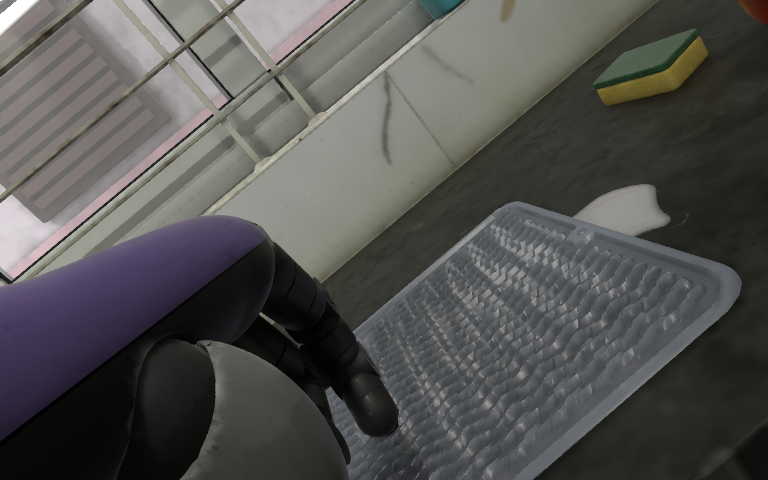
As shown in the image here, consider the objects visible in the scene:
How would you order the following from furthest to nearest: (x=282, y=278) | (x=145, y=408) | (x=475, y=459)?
1. (x=475, y=459)
2. (x=282, y=278)
3. (x=145, y=408)

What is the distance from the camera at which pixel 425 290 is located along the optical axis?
0.52 meters

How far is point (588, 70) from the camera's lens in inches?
28.94

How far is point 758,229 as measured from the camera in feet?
0.99

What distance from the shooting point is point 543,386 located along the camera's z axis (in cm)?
31.0

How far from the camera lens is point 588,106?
62.8 centimetres

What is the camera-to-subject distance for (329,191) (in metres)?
0.74

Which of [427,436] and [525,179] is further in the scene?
[525,179]

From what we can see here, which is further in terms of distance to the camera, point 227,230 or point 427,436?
point 427,436

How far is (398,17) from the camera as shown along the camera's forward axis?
822mm

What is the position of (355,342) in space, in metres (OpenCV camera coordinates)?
(-0.016, 0.058, 0.291)

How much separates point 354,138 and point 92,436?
664 millimetres

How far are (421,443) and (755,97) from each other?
37.8 cm

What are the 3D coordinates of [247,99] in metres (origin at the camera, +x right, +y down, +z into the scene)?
(-0.204, -0.210, 0.764)

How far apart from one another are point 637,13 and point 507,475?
2.482 ft

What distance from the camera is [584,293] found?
0.36 m

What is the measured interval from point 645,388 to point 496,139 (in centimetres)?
54.5

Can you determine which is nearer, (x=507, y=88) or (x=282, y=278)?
(x=282, y=278)

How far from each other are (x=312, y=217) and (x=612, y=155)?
417mm

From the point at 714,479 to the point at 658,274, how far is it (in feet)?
0.45

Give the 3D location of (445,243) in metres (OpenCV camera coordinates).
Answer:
(0.071, 0.004, 0.585)

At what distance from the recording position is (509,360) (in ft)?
1.16

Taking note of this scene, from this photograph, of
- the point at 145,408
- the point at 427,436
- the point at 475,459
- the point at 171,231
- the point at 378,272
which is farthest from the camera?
the point at 378,272
